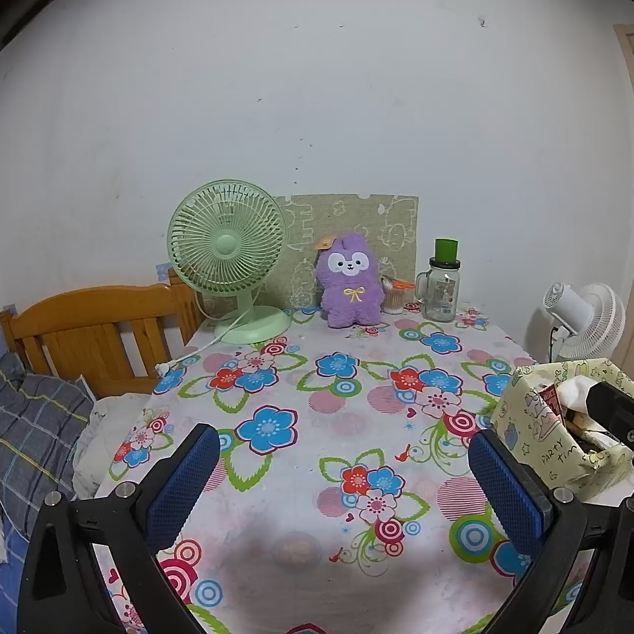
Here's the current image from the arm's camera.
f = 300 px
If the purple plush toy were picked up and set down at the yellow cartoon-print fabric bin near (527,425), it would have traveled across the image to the right.
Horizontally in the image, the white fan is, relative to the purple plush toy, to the right.
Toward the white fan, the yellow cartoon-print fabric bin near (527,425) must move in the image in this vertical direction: up.
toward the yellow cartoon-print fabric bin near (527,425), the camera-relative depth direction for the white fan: closer
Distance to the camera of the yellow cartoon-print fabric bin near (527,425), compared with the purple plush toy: closer.
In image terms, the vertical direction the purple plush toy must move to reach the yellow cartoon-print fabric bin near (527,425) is down.
